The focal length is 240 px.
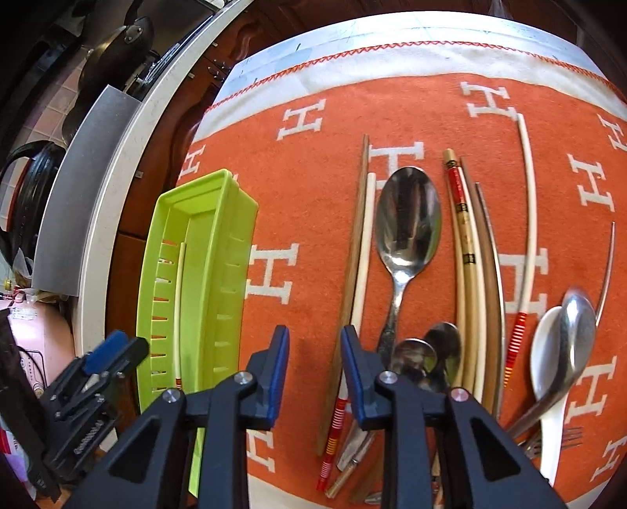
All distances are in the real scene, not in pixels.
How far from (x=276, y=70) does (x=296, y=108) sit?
0.13 metres

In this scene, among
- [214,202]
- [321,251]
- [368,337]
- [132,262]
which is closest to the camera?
[368,337]

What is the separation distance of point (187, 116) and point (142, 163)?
0.14 m

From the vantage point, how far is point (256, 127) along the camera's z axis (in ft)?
0.74

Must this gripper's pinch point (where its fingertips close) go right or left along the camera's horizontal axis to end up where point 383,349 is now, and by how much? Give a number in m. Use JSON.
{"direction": "right", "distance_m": 0.039}

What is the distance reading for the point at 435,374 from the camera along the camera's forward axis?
0.11 meters

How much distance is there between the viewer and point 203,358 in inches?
5.71

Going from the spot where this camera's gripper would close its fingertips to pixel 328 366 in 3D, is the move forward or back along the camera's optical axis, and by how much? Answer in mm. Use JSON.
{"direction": "forward", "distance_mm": 20}

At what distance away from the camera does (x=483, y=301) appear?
0.11m

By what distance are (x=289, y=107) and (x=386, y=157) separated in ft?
0.43

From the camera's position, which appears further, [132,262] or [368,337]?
[132,262]

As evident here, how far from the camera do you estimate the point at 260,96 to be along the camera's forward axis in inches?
9.46

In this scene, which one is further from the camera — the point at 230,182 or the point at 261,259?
the point at 261,259

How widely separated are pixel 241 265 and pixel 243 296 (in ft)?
0.08

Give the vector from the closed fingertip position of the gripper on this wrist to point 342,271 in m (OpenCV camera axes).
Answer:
(0.017, -0.036, 0.027)

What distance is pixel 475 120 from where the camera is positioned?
0.409 ft

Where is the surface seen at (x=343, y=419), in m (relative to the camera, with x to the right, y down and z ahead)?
(0.019, 0.098, 0.135)

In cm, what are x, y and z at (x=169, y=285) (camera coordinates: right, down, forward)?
(-15.5, 1.7, 22.5)

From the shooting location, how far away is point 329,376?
14.7 centimetres

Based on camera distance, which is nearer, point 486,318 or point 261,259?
point 486,318

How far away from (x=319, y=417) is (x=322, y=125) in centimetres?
23.4

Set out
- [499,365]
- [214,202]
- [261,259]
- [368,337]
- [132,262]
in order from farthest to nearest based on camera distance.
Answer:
[132,262]
[214,202]
[261,259]
[368,337]
[499,365]

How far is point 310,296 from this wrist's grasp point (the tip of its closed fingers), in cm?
3.9

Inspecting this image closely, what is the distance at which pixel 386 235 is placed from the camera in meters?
0.13

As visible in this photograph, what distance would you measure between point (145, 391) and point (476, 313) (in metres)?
0.30

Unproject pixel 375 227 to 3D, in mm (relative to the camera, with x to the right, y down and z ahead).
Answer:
(37, -26, 140)

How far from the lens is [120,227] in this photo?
10.37 inches
